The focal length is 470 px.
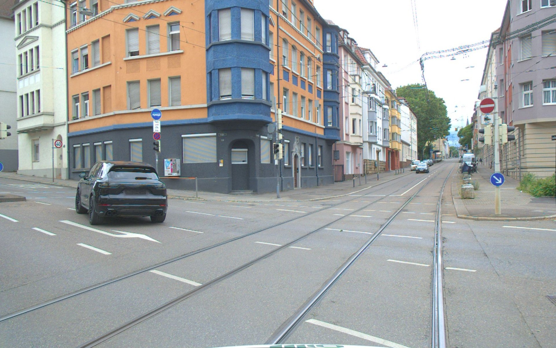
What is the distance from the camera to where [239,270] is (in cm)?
753

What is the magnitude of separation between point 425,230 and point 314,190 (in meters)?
21.0

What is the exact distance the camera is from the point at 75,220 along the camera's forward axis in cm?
1349

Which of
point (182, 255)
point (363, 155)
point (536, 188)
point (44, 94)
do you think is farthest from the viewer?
point (363, 155)

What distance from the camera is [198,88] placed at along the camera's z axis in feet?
94.9

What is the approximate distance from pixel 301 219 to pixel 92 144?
23.4 meters

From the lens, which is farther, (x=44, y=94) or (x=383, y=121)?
(x=383, y=121)

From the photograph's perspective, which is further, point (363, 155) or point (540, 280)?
point (363, 155)

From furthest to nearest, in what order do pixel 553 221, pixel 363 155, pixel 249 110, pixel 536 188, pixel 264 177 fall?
pixel 363 155 > pixel 264 177 > pixel 249 110 > pixel 536 188 > pixel 553 221

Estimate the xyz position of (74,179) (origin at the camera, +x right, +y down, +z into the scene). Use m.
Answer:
(-15.82, 0.62, 35.61)

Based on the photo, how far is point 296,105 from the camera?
36612 mm

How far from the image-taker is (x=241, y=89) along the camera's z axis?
1067 inches

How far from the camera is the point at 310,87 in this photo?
3970 cm

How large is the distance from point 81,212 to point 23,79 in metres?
30.8

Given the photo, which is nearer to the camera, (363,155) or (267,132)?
(267,132)

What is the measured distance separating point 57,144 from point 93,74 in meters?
5.55

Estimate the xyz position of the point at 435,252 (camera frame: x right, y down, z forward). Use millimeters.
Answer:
(3024, 1519, 9208)

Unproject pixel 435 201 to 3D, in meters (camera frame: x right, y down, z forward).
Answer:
(7.23, 1.36, 22.15)

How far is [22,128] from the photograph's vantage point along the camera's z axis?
40.1 metres

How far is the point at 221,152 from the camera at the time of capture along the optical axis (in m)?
28.3

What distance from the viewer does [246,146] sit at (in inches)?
1146

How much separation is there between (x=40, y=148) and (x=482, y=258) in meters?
39.5

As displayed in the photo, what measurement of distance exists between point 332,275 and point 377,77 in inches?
2613
